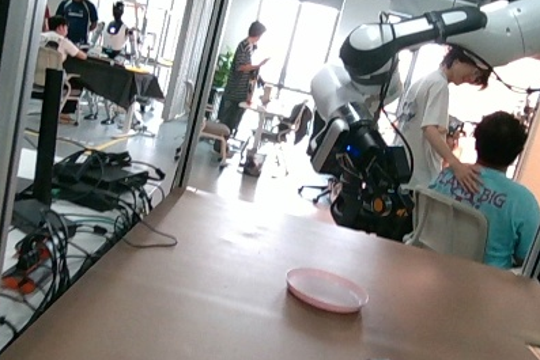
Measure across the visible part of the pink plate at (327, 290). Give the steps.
Physical size ~ 17.1 cm
Edge pixels: (288, 274), (361, 306)
Apparent size = sqrt((361 - 288)**2 + (306 - 274)**2) = 80 px
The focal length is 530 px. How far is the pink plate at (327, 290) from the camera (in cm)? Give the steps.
Depth = focal length * physical size / apparent size = 530 * 17.1 / 80 = 113.3 cm
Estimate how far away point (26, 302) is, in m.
0.807
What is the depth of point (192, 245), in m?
1.255
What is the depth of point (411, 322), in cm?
111.7
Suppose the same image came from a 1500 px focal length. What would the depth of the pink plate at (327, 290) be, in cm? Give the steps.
Depth = focal length * physical size / apparent size = 1500 * 17.1 / 80 = 320.6 cm
